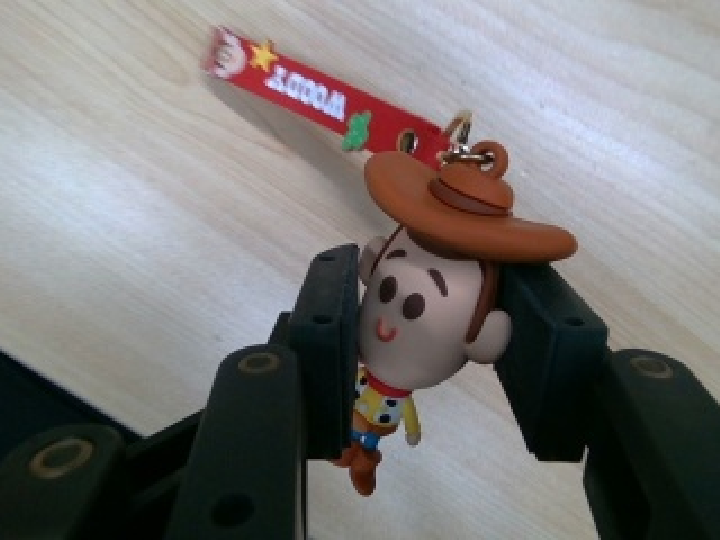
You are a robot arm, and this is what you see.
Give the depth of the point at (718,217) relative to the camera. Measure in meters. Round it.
0.20 m
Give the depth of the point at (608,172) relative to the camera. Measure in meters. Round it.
0.20 m
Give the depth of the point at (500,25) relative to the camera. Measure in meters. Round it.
0.19 m
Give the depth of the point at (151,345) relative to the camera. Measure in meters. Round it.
0.21 m
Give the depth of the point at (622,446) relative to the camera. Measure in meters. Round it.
0.06 m
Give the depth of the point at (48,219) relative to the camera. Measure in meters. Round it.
0.20 m
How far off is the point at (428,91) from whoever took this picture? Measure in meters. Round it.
0.20 m
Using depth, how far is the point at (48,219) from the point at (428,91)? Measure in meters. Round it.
0.16 m
